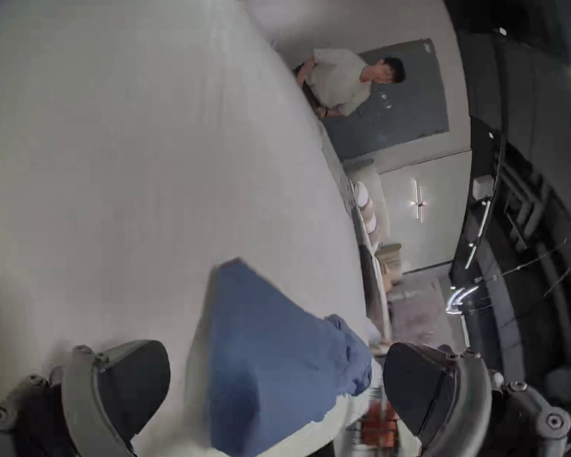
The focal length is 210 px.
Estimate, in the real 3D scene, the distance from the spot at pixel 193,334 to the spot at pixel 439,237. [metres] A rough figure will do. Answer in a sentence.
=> I get 5.5 m.
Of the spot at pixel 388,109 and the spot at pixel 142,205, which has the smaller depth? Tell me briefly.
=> The spot at pixel 142,205, it seems.
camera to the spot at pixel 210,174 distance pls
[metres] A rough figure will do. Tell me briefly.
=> 0.2 m from the camera.
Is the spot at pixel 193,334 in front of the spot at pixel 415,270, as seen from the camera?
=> Yes
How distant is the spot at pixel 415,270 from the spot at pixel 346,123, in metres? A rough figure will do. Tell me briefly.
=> Somewhere around 4.6 m.
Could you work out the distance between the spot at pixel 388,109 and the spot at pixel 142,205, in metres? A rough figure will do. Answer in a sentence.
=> I'd say 3.2 m.
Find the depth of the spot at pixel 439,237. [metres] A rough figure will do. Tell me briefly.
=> Roughly 4.2 m from the viewpoint.
